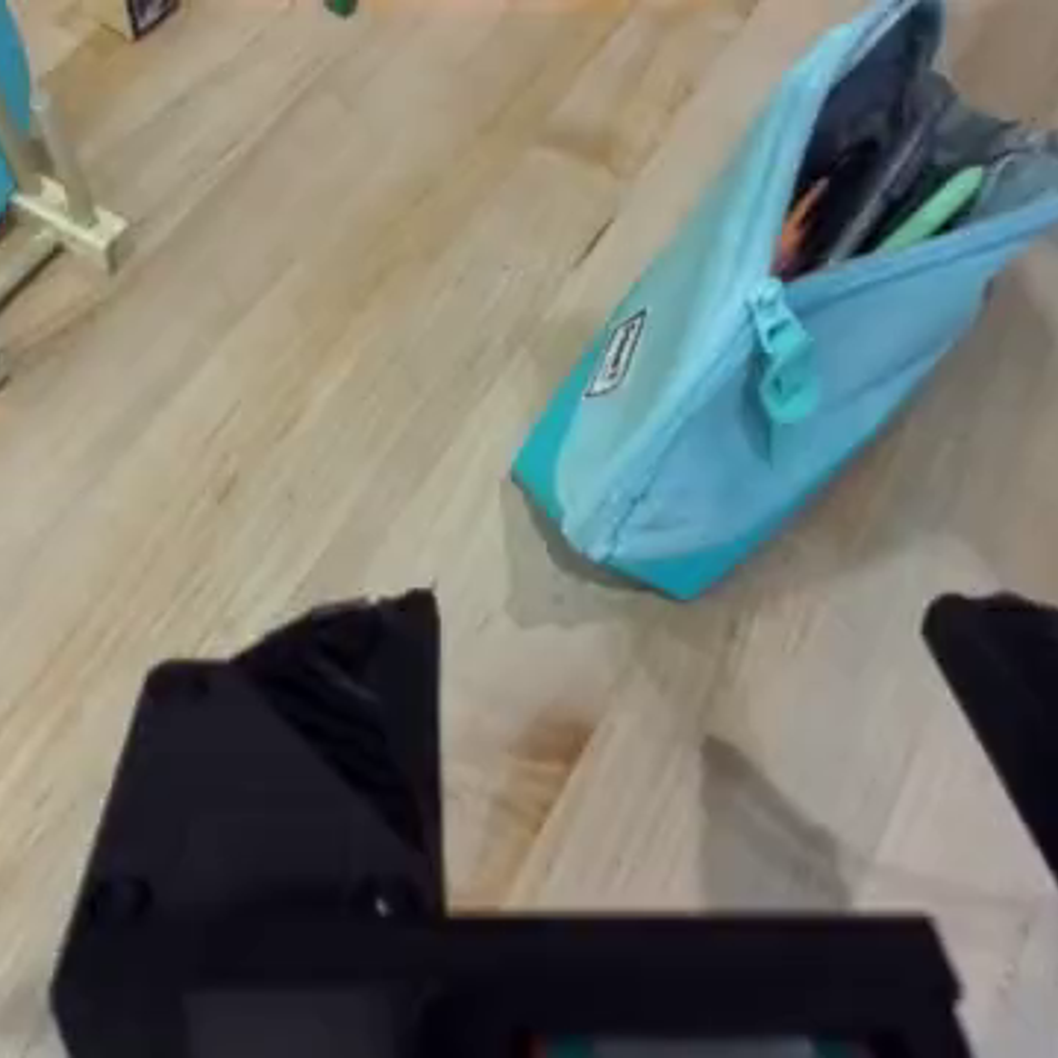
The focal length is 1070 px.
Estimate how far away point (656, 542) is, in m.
0.327
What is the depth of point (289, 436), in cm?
37.3
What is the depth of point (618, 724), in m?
0.338
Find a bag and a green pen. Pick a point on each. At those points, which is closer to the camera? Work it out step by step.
Bag: pixel (750, 371), depth ~ 29.7 cm
Green pen: pixel (953, 204), depth ~ 37.7 cm
Compare the depths: 29.7 < 37.7
Closer: bag
